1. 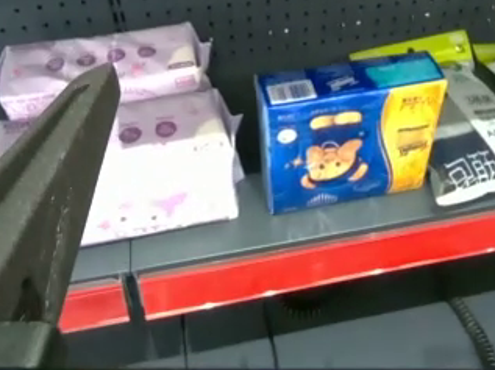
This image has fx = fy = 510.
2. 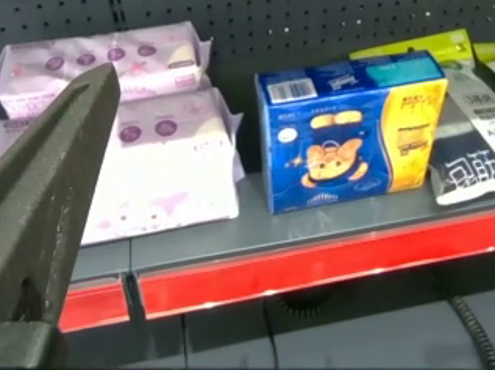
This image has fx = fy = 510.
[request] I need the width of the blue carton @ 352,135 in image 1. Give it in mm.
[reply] roughly 162 millimeters
